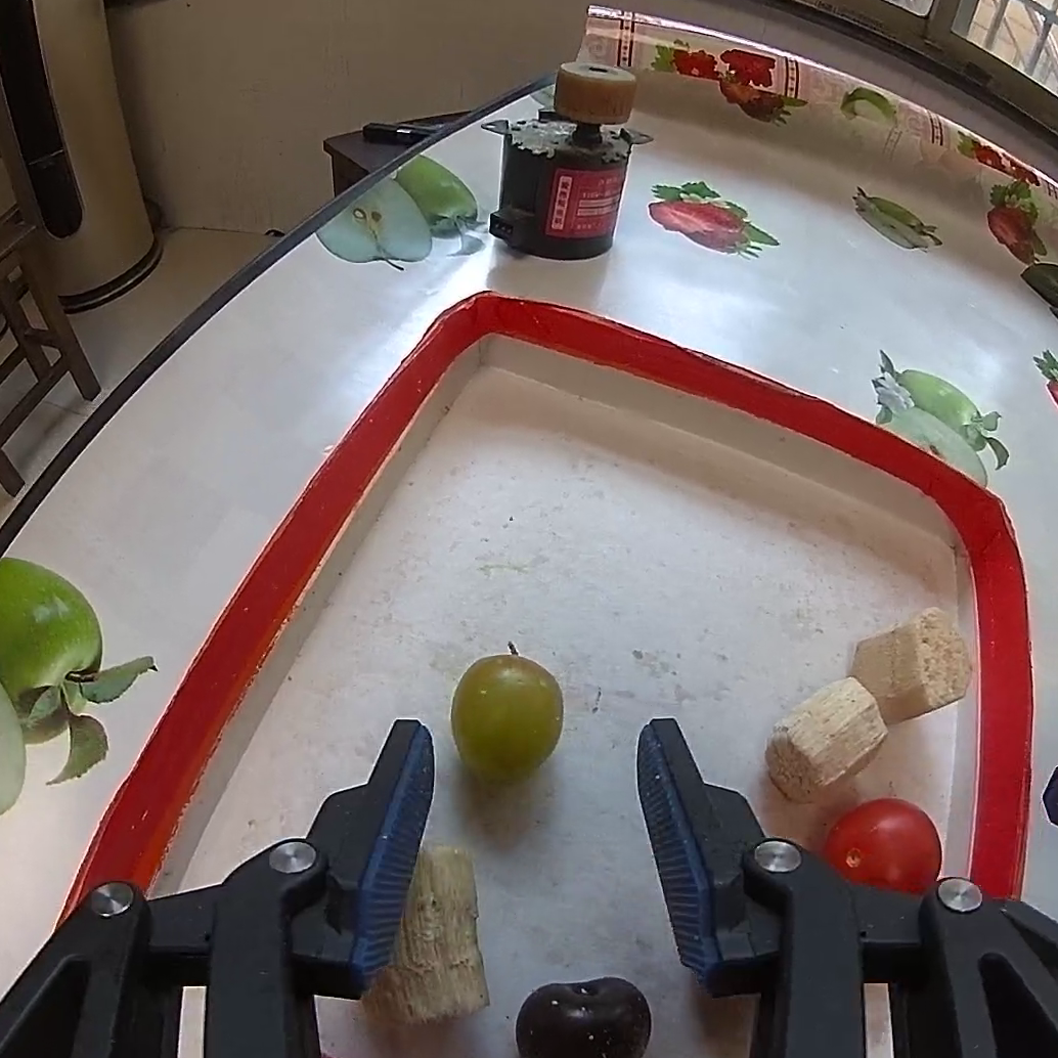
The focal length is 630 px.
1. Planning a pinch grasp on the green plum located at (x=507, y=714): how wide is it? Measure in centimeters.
about 2.8 cm
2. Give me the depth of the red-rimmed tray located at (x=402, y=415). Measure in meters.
about 0.177 m
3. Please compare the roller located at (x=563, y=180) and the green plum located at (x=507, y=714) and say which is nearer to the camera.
the green plum
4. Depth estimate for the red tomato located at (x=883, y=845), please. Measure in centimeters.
about 11.8 cm
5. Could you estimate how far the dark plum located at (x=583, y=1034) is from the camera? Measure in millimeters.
about 97 mm
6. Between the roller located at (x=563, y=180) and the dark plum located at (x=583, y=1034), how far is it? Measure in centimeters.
about 28.8 cm
